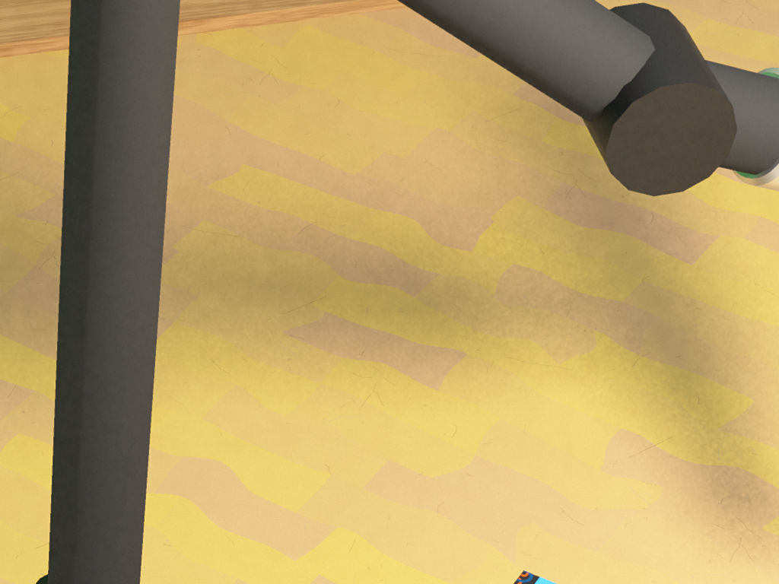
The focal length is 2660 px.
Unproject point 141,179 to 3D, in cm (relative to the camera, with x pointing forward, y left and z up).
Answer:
(123.7, 11.5, 5.3)

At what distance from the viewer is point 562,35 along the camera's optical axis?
1.221 m

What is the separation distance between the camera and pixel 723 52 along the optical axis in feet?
6.968

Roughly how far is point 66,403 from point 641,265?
26.93 inches

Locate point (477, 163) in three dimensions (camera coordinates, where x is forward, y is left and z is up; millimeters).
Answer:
(2008, -66, 97)

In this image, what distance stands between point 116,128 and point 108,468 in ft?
0.681

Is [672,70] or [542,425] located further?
[542,425]

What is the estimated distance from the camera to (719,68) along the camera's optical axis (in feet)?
4.206

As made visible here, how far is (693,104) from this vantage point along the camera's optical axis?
4.072ft

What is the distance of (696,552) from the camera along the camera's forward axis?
1684 millimetres

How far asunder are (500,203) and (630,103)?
2.418ft

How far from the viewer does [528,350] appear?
183.9 cm

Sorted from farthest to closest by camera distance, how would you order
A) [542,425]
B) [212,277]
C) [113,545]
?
[212,277], [542,425], [113,545]

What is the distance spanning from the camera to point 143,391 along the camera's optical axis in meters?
1.324

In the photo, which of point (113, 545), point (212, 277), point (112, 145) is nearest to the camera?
point (112, 145)

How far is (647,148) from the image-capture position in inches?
49.26

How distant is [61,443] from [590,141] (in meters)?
0.781

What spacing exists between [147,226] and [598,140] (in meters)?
0.217

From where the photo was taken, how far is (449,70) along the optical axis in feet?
6.908

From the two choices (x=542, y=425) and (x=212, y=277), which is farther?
(x=212, y=277)

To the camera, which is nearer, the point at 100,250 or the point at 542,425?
the point at 100,250

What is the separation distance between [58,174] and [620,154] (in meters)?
0.831

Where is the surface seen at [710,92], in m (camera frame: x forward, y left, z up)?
(1.239, -0.149, 0.093)
